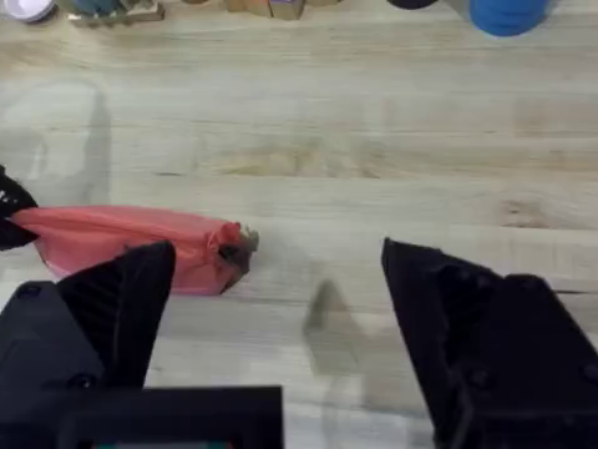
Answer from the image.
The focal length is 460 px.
**Is point (460, 251) more than 300 mm from where the picture was taken?**
Yes.

**what depth is point (493, 40) at**
484 mm.

**Point (113, 185): more than 700 mm from the lens or not?**
No.

**Depth estimate for point (308, 415), please.**
434 mm.

**Which has the lower depth value, point (94, 115) or point (39, 230)?**
Point (39, 230).

